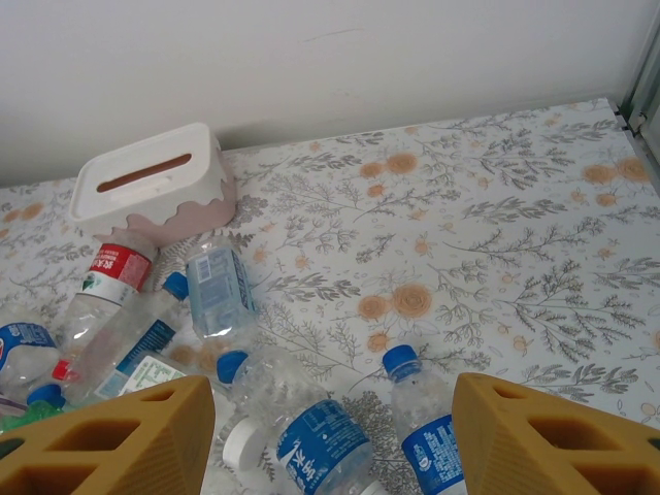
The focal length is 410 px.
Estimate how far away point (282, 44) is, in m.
0.539
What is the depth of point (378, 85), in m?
0.577
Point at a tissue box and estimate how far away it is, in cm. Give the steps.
Location: (166, 188)
Edges: (73, 220), (228, 167)
Span in pixels = sqrt((228 - 73)**2 + (220 - 167)**2) = 164 px
True span ~ 19.7 cm
Distance = focal length * true span / span in pixels = 410 * 19.7 / 164 = 49.2 cm
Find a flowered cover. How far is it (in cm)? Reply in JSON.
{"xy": [489, 242], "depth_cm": 43.3}
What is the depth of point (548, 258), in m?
0.407
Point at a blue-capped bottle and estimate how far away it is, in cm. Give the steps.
Location: (324, 449)
Edges: (276, 446), (335, 401)
Span in pixels = sqrt((335 - 276)**2 + (446 - 401)**2) = 74 px
True span ~ 5.7 cm
Distance = focal length * true span / span in pixels = 410 * 5.7 / 74 = 31.6 cm
